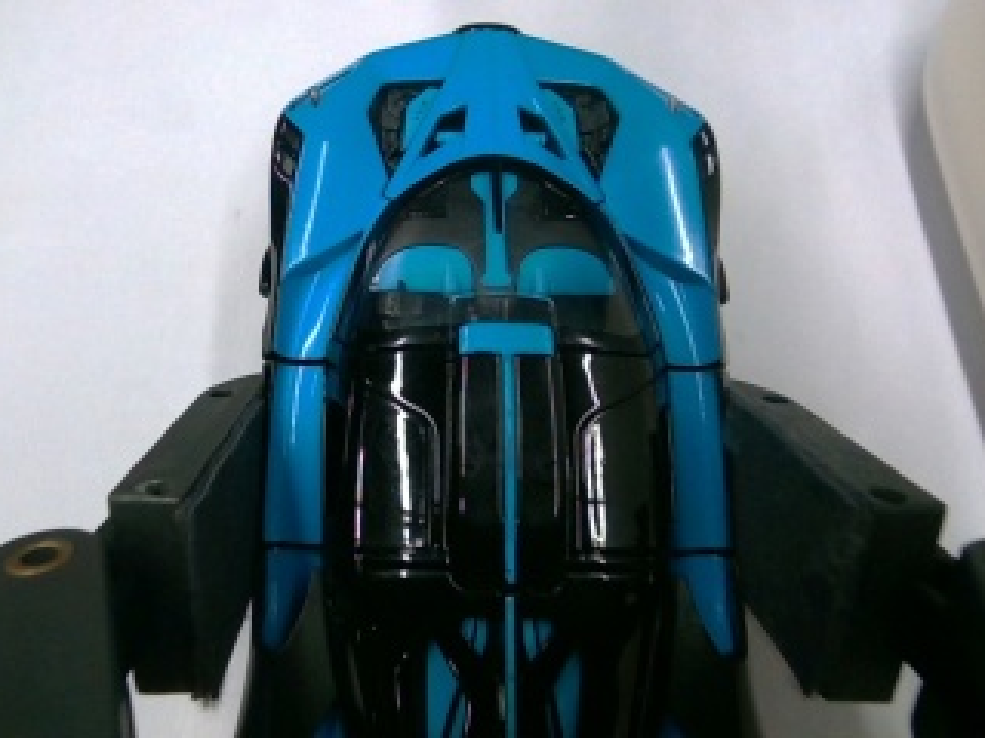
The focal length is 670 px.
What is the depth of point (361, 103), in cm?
9.3
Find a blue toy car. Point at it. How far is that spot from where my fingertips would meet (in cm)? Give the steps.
Where the fingertips would meet: at (474, 407), depth ~ 11.2 cm
Blue toy car: at (497, 518), depth ~ 7.5 cm
Ahead = object depth - fingertip depth = 7.5 - 11.2 = -3.7 cm
Right of the fingertips ~ 0.0 cm
Down from the fingertips ~ 1.0 cm
Straight-line distance = sqrt(ahead**2 + right**2 + down**2) = sqrt((-3.7)**2 + 0.0**2 + 1.0**2) = 3.8 cm
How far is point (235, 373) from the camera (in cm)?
12.5
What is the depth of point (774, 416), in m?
0.08
